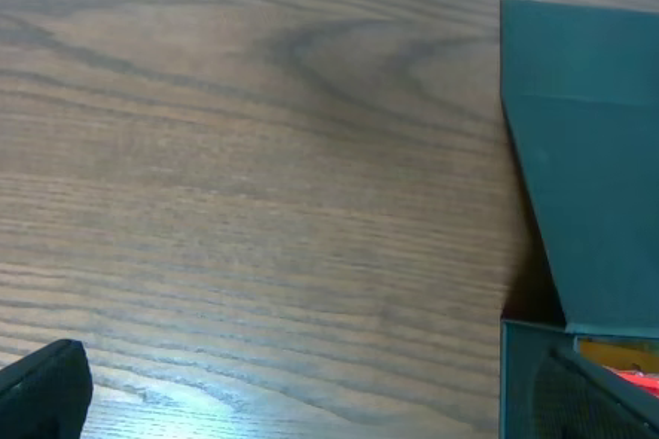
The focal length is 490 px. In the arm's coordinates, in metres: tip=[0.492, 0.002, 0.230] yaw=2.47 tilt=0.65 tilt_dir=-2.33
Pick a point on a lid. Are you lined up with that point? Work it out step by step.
Lid: at (649, 149)
Spot straight below the gripper: (285, 313)
Offset right in the picture ≈ 0.254 m
Offset up in the picture ≈ 0.114 m
Picture right, in the arm's axes = (cos(yaw), sin(yaw)) = (cos(2.47), sin(2.47)) = (-0.783, 0.622)
Picture up, in the arm's axes = (-sin(yaw), cos(yaw)) = (-0.622, -0.783)
Move = offset right · picture right + offset up · picture up = 0.254 · (-0.783, 0.622) + 0.114 · (-0.622, -0.783) = (-0.270, 0.069) m
Goal = tip + move = (0.492, 0.002) + (-0.270, 0.069) = (0.222, 0.071) m
Distance to move = √((-0.270)² + 0.069²) = 0.279 m
Lined up (within 0.02 m)? 0.279 ≥ 0.02, so no
